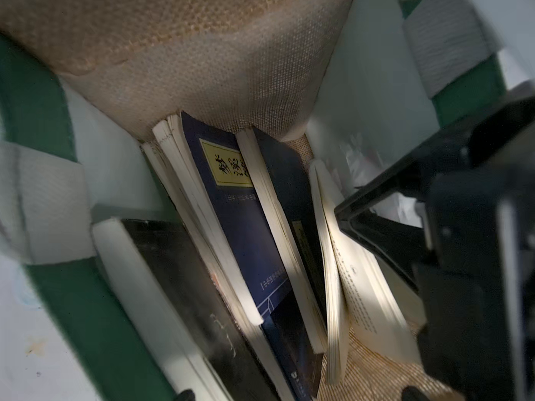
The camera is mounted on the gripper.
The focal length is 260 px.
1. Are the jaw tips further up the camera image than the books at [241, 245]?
No.
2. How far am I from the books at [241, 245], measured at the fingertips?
Right now, the books at [241, 245] is 10.2 centimetres from the gripper tips.
